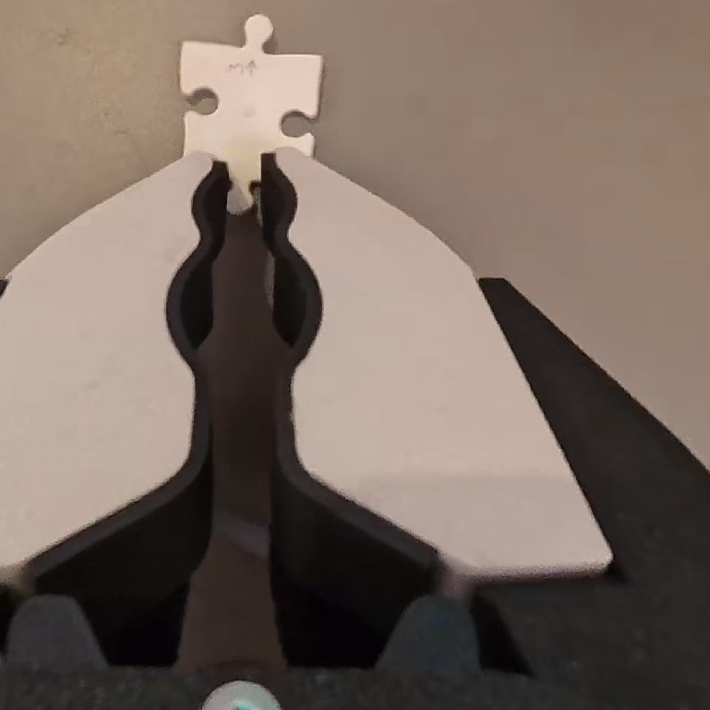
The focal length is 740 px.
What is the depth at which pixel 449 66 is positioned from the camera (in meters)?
0.146

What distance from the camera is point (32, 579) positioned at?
0.209 feet

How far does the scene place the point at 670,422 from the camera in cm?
15.4

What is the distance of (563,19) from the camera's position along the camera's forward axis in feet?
0.486

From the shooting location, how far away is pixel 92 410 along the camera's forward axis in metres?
0.076

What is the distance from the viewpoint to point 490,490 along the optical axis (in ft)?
0.246
